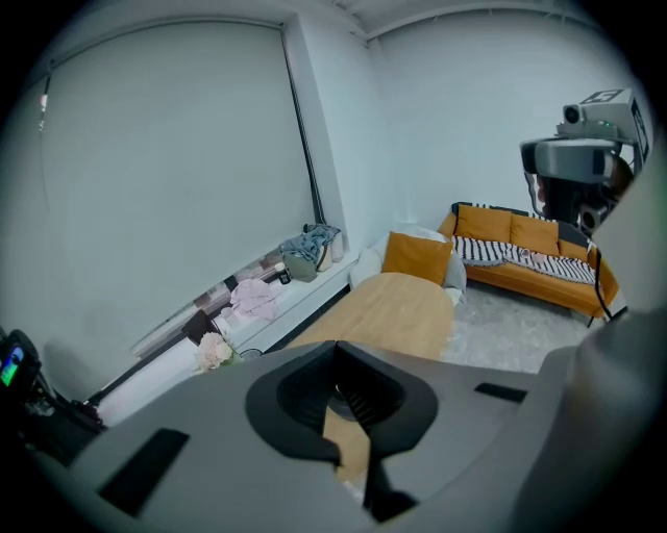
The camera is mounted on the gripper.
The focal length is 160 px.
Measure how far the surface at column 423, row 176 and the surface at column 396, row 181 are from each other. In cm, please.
32.4 cm
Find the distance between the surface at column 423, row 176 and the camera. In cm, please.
148.5 cm
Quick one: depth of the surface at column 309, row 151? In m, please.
1.062 m
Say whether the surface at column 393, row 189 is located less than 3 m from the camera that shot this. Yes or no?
yes
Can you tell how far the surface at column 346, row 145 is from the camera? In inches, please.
40.4 in
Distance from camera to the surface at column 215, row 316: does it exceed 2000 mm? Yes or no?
no
